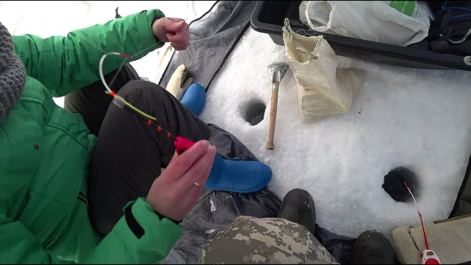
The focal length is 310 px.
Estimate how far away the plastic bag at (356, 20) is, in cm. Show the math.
Opposite edges: (300, 21), (429, 21)
True size ≈ 33.5 cm
Size in pixels = 429 − 300 = 129 px
Depth = focal length × true size / size in pixels = 310 × 33.5 / 129 = 80.5 cm
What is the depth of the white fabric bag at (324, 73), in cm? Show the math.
Opposite edges: (286, 18), (311, 122)
True size ≈ 28.4 cm
Size in pixels = √((311 − 286)² + (122 − 18)²) = 107 px
Depth = focal length × true size / size in pixels = 310 × 28.4 / 107 = 82.3 cm
